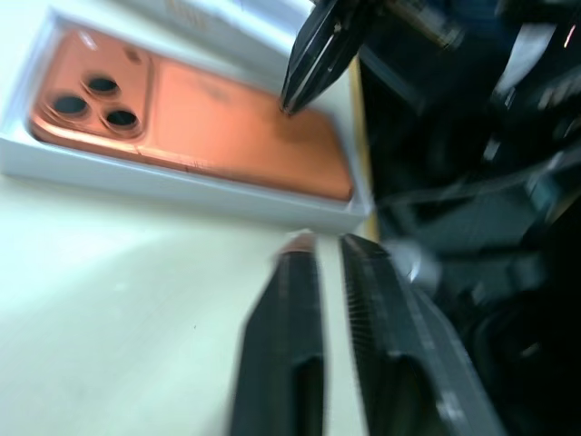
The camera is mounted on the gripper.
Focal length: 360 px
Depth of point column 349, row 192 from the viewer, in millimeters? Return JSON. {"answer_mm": 218}
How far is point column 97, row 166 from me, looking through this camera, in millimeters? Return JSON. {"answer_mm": 144}
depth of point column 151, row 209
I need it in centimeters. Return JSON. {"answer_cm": 15.5}
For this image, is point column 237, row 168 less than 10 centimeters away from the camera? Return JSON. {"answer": false}
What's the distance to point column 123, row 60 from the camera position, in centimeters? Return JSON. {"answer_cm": 17.7}
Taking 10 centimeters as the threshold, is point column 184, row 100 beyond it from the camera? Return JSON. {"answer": true}
